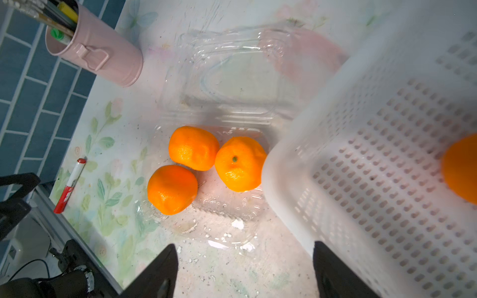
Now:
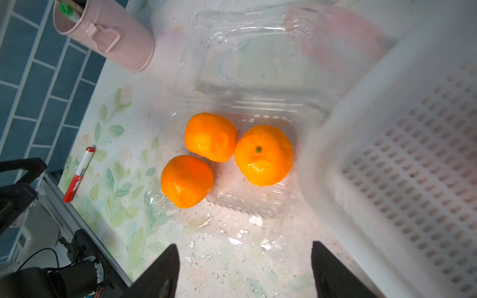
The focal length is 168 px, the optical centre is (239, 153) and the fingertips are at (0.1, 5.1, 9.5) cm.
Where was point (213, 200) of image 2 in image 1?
[198, 206]
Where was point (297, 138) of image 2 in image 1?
[268, 148]
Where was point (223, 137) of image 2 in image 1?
[204, 148]
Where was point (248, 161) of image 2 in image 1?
[226, 169]
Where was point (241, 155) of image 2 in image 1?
[220, 164]
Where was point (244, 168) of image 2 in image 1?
[223, 176]
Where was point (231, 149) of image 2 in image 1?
[211, 159]
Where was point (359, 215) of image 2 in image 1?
[322, 216]
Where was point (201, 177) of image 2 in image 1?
[185, 185]
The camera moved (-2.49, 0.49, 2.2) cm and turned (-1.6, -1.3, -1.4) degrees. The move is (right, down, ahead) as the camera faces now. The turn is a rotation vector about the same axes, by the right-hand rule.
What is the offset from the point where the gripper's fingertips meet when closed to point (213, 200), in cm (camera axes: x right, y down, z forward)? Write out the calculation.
Match in image 1: (198, 206)
Lens distortion: small
With the camera's turn undone = (198, 206) rotated by (1.6, 1.3, 1.4) degrees = (201, 200)
Shift in x = 201 - 213 = -12 px
Pixels from centre = 201 - 239 = -38 px
Depth = (focal length * move right - pixels from centre * move ahead) / shift = (168 * (-2.49) - (-38) * 2.2) / (-12) = (-418.32 - (-83.6)) / (-12) = -334.72 / (-12) = 27.9 cm
Right of the camera ≈ -4.4 cm
Down from the camera ≈ 7.4 cm
From the fingertips = (right, down, depth) - fingertips = (-4.4, 7.4, 27.9) - (0.1, 5.1, 9.5) = (-4.5, 2.3, 18.4) cm
If I closed now, would that point be between the fingertips? no
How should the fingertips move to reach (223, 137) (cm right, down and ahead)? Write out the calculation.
Match in image 1: (204, 148)
Lens distortion: small
With the camera's turn undone = (204, 148) rotated by (1.6, 1.3, 1.4) degrees = (208, 143)
Shift in x = 208 - 223 = -15 px
Pixels from centre = 208 - 239 = -31 px
Depth = (focal length * move right - pixels from centre * move ahead) / shift = (168 * (-2.49) - (-31) * 2.2) / (-15) = (-418.32 - (-68.2)) / (-15) = -350.12 / (-15) = 23.3 cm
Right of the camera = (x - centre x) * depth / focal length = (223 - 239) * 23.3 / 168 = -2.2 cm
Down from the camera = (y - centre y) * depth / focal length = (137 - 153) * 23.3 / 168 = -2.2 cm
From the fingertips = (right, down, depth) - fingertips = (-2.2, -2.2, 23.3) - (0.1, 5.1, 9.5) = (-2.3, -7.3, 13.8) cm
If I closed now, would that point be between the fingertips? no
